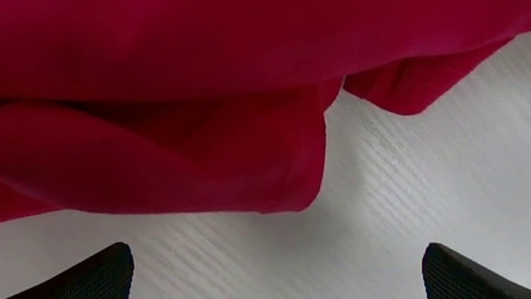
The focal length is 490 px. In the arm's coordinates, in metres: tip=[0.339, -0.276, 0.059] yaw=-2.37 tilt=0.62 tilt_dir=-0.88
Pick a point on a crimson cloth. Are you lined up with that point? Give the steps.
Crimson cloth: pixel (162, 113)
Going straight down, the gripper lands at: (270, 218)
Offset right in the image ≈ -0.032 m
Offset up in the image ≈ 0.043 m
Image right, in the arm's axes = (cos(yaw), sin(yaw)) = (cos(-2.37), sin(-2.37)) = (-0.717, -0.697)
Image up, in the arm's axes = (-sin(yaw), cos(yaw)) = (0.697, -0.717)
Move = offset right · image right + offset up · image up = -0.032 · (-0.717, -0.697) + 0.043 · (0.697, -0.717) = (0.053, -0.009) m
New position = tip + move = (0.339, -0.276) + (0.053, -0.009) = (0.392, -0.285) m
Length of the move = √(0.053² + (-0.009)²) = 0.054 m
Lined up (within 0.02 m)? 0.054 ≥ 0.02, so no
